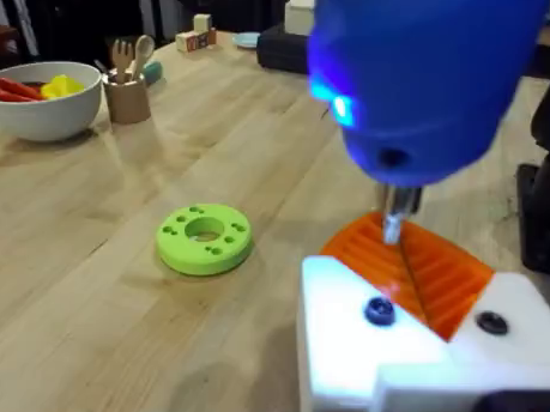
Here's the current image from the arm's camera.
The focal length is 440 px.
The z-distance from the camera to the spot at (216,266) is 38.5 cm.
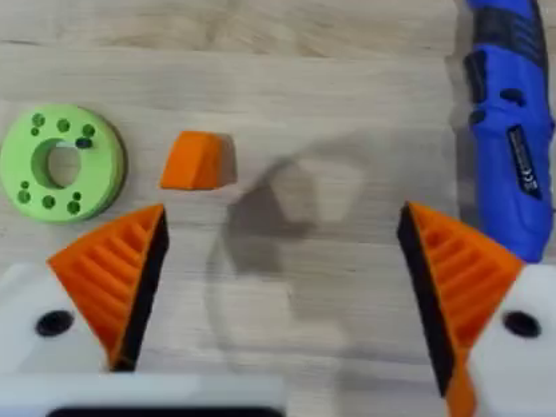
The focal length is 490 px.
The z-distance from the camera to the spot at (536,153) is 31.9 cm.
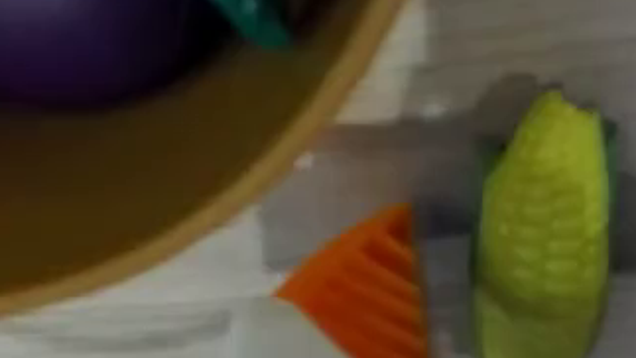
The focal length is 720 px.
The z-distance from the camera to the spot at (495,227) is 16.0 cm.
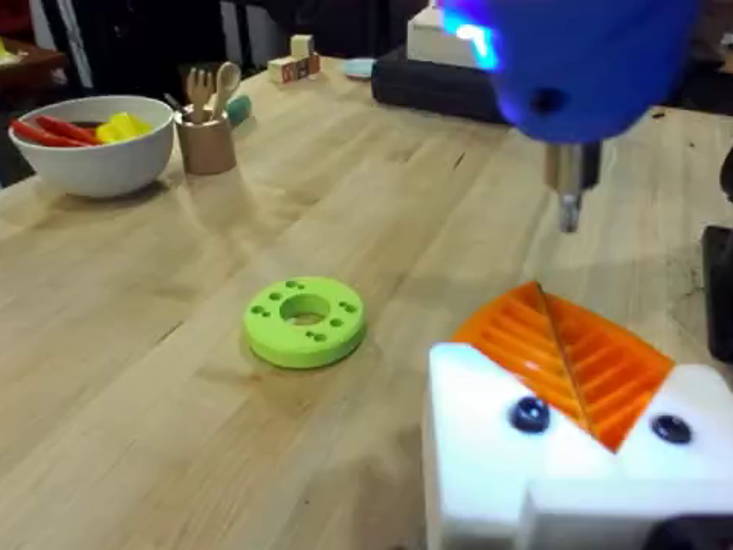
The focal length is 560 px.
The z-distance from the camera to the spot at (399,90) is 82.3 cm.
